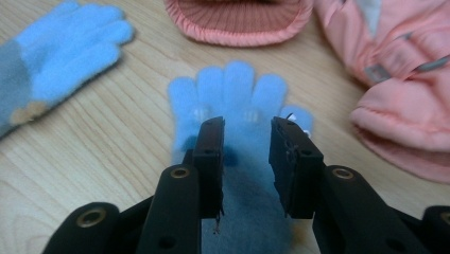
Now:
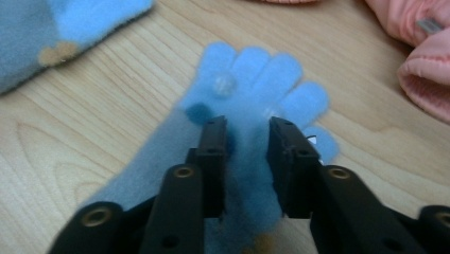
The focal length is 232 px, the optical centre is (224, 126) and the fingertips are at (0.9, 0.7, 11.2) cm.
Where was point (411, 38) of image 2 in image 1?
[366, 81]
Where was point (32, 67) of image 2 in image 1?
[5, 126]
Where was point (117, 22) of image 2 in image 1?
[84, 78]
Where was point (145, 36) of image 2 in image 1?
[111, 88]
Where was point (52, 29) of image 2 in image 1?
[27, 89]
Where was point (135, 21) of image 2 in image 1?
[103, 74]
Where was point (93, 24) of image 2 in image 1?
[63, 82]
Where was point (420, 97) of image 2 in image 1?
[375, 145]
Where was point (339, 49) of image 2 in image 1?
[298, 91]
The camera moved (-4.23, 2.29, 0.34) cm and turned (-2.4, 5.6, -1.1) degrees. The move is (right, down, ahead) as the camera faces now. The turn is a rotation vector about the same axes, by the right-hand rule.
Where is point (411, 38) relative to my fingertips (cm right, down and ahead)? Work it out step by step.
Match in image 1: (366, 81)
Lens distortion: small
With the camera's turn undone = (366, 81) rotated by (2.4, -5.6, 1.1) degrees = (338, 76)
Parallax in x = 338 - 411 = -73 px
Pixels from centre = 338 - 224 = 114 px
Depth = (focal length * move right - pixels from centre * move ahead) / parallax = (232 * (-4.23) - 114 * 0.34) / (-73) = (-981.36 - 38.76) / (-73) = -1020.12 / (-73) = 14.0 cm
Right of the camera = (x - centre x) * depth / focal length = (411 - 224) * 14.0 / 232 = 11.3 cm
Down from the camera = (y - centre y) * depth / focal length = (38 - 126) * 14.0 / 232 = -5.3 cm
From the fingertips = (right, down, depth) - fingertips = (11.3, -5.3, 14.0) - (0.9, 0.7, 11.2) = (10.4, -6.0, 2.8) cm
Between the fingers? no
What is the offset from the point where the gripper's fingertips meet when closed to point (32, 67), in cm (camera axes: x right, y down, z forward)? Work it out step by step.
Match in image 1: (5, 126)
Lens distortion: small
With the camera's turn undone = (5, 126) rotated by (2.4, -5.6, 1.1) degrees = (-43, 111)
Parallax in x = -43 - 32 = -75 px
Pixels from centre = -43 - 224 = -267 px
Depth = (focal length * move right - pixels from centre * move ahead) / parallax = (232 * (-4.23) - (-267) * 0.34) / (-75) = (-981.36 - (-90.78)) / (-75) = -890.58 / (-75) = 11.9 cm
Right of the camera ~ -10.0 cm
Down from the camera ~ -3.1 cm
From the fingertips = (right, down, depth) - fingertips = (-10.0, -3.1, 11.9) - (0.9, 0.7, 11.2) = (-10.9, -3.8, 0.7) cm
Between the fingers? no
